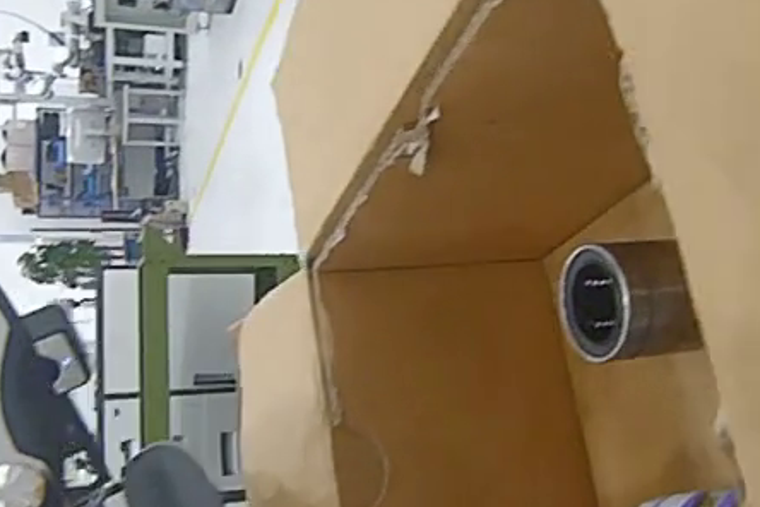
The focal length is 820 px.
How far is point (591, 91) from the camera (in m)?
0.292
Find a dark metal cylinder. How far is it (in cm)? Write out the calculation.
Position in the image: (620, 300)
Edges: (617, 242), (635, 361)
Apparent span = √((635 - 617)² + (361 - 242)²) = 120 px
True span ≈ 5.2 cm
Distance = focal length · true span / apparent span = 820 · 5.2 / 120 = 35.5 cm
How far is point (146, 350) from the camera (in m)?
1.794
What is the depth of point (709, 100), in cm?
16.7
